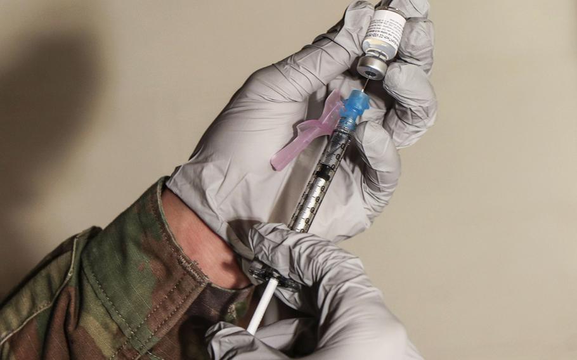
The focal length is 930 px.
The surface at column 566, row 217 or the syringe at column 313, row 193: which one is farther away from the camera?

the surface at column 566, row 217

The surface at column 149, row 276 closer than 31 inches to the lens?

yes

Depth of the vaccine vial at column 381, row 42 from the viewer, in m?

0.426 meters

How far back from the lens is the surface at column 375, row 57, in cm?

43.3 centimeters

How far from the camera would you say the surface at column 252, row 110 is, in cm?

47.0 centimeters

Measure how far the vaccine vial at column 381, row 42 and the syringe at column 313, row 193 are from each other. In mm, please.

76 millimeters

